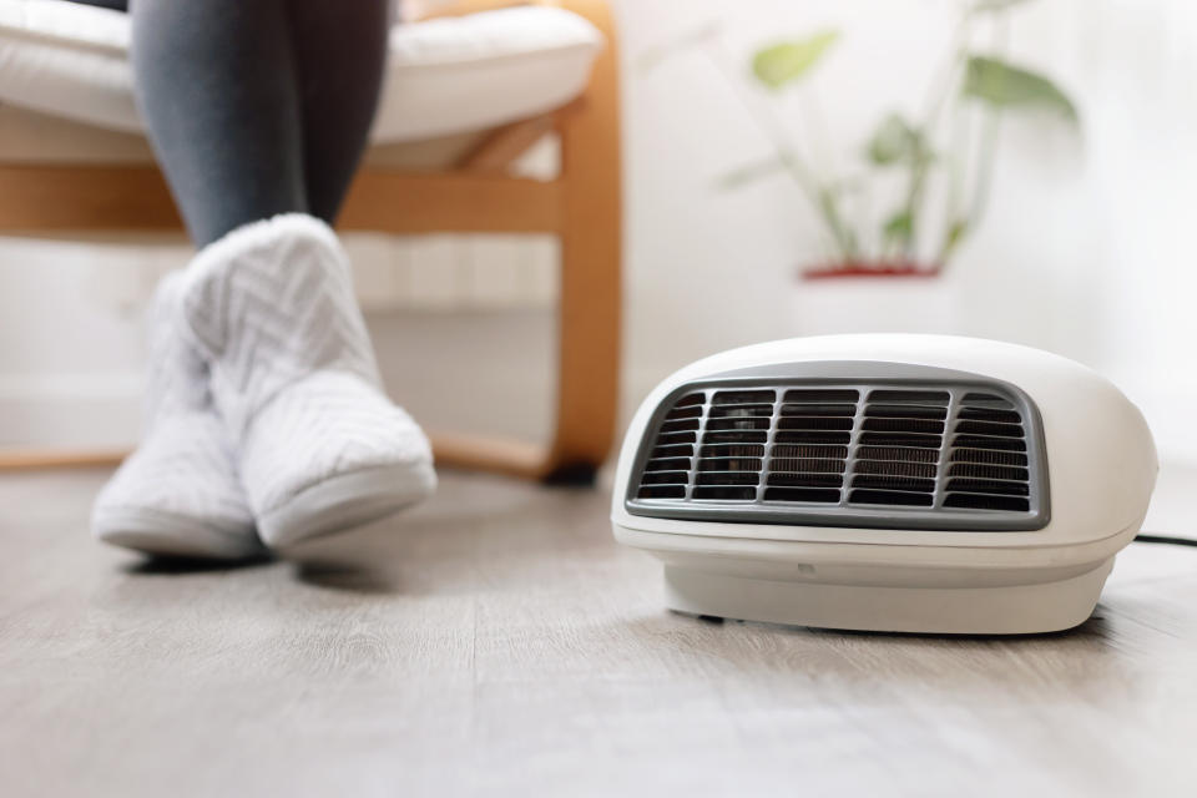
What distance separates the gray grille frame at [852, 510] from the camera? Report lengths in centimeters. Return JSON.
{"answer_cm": 81.0}
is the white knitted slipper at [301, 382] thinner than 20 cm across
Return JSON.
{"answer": true}
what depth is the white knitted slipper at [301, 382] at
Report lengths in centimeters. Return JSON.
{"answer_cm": 102.8}
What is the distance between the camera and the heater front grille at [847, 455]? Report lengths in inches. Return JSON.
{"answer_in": 32.3}
